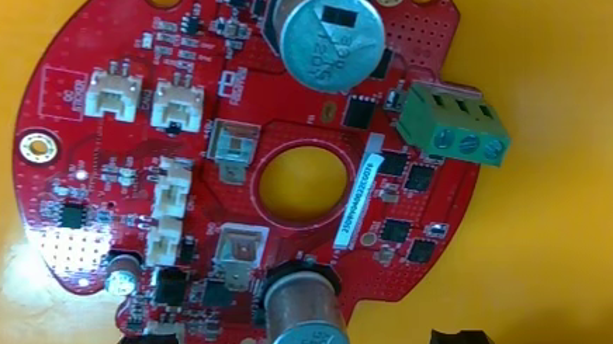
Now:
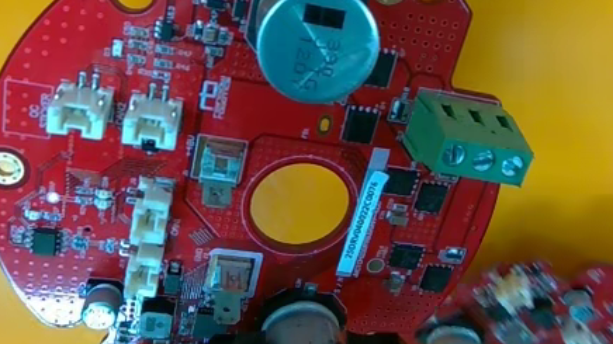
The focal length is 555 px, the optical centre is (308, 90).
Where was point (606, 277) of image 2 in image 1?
out of view
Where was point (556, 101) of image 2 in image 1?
[555, 200]
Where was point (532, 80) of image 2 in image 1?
[525, 178]
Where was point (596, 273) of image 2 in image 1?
out of view
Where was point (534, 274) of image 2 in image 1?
out of view
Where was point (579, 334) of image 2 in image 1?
out of view
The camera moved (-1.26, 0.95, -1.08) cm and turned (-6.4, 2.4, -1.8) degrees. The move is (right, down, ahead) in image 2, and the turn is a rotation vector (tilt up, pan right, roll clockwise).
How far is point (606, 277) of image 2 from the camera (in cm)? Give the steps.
Match in image 1: out of view, so can't triangulate
Estimated depth ≈ 14.6 cm
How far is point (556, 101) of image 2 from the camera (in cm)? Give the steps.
Match in image 1: (555, 200)
Lens distortion: small
Without the rotation = (555, 200) rotated by (6.4, -2.4, 1.8) degrees = (521, 142)
Parallax in y = 142 - 101 = 41 px
Pixels from centre = 142 - 90 = 52 px
Depth = (focal length · move down - pixels from centre · move ahead) / parallax = (555 · 0.95 - 52 · (-1.08)) / 41 = (527.25 - (-56.16)) / 41 = 583.41 / 41 = 14.2 cm
